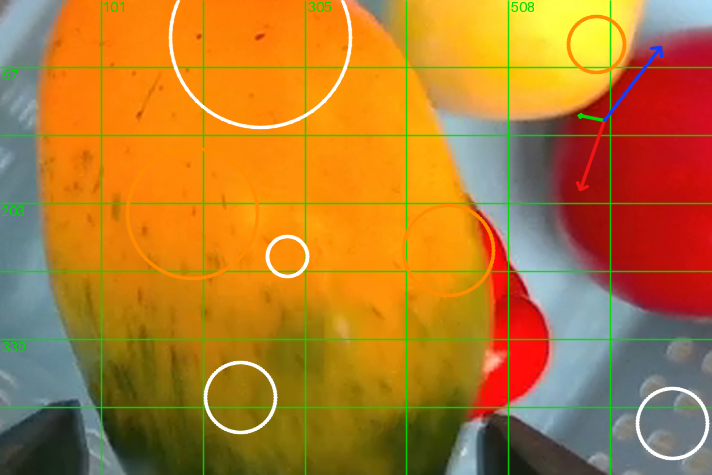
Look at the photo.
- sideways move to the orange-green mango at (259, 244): Left by 0.2 cm.
